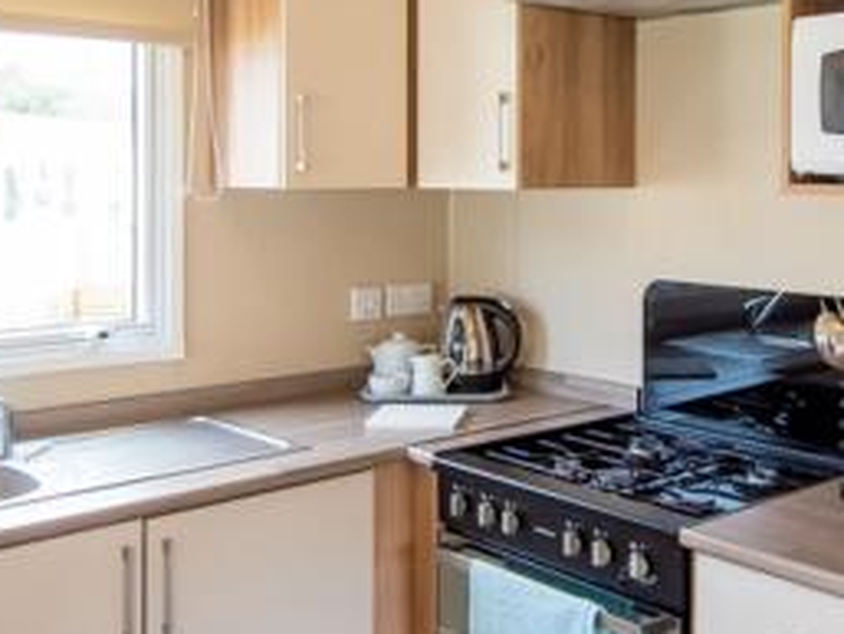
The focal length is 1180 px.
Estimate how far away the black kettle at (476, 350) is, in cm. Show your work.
Edges: (481, 294), (481, 395)
True size ~ 25.0 cm
Apparent size = 395 - 294 = 101 px
Distance = focal length * true size / apparent size = 1180 * 25.0 / 101 = 292.1 cm
